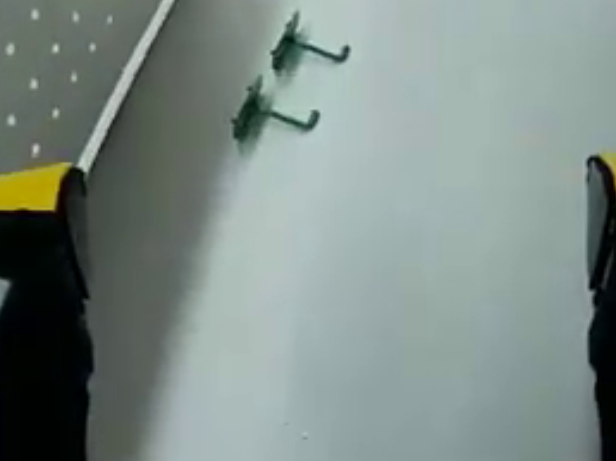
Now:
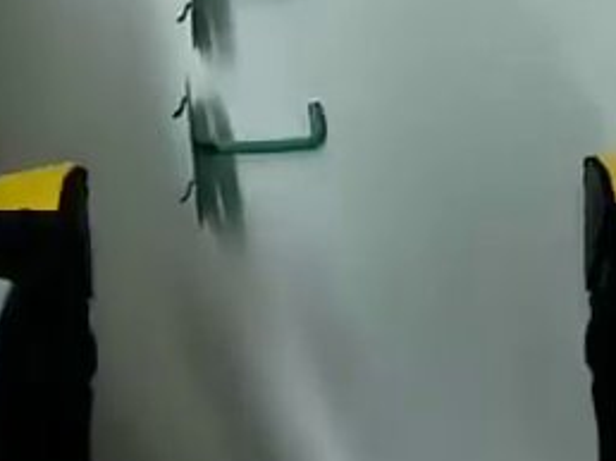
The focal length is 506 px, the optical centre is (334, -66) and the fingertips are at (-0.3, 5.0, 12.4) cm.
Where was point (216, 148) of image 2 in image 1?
[259, 110]
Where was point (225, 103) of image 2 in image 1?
[276, 97]
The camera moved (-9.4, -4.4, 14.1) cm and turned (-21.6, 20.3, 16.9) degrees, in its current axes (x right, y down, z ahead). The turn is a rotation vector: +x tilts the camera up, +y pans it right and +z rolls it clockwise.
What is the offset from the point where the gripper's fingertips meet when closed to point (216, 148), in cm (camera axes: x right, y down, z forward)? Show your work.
Same point in image 1: (259, 110)
Lens distortion: significant, but it mostly cancels in the depth
Without the rotation = (259, 110) rotated by (21.6, -20.3, -16.9) degrees = (101, -37)
Disparity in y = -37 - 148 = -185 px
Pixels from centre = -37 - (-66) = 29 px
Depth = (focal length × move down - pixels from centre × move ahead) / disparity = (506 × (-4.4) - 29 × 14.1) / (-185) = (-2226.4 - 408.9) / (-185) = -2635.3 / (-185) = 14.2 cm
Right of the camera ≈ -3.6 cm
Down from the camera ≈ 6.6 cm
Offset = (right, down, depth) - fingertips = (-3.6, 6.6, 14.2) - (-0.3, 5.0, 12.4) = (-3.3, 1.6, 1.8) cm
Between the fingers? no
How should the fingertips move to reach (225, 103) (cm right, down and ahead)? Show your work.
Same point in image 1: (276, 97)
Lens distortion: small
Without the rotation = (276, 97) rotated by (21.6, -20.3, -16.9) degrees = (114, -55)
Disparity in y = -55 - 103 = -158 px
Pixels from centre = -55 - (-66) = 11 px
Depth = (focal length × move down - pixels from centre × move ahead) / disparity = (506 × (-4.4) - 11 × 14.1) / (-158) = (-2226.4 - 155.1) / (-158) = -2381.5 / (-158) = 15.1 cm
Right of the camera ≈ -3.4 cm
Down from the camera ≈ 5.3 cm
Offset = (right, down, depth) - fingertips = (-3.4, 5.3, 15.1) - (-0.3, 5.0, 12.4) = (-3.1, 0.3, 2.7) cm
Between the fingers? no
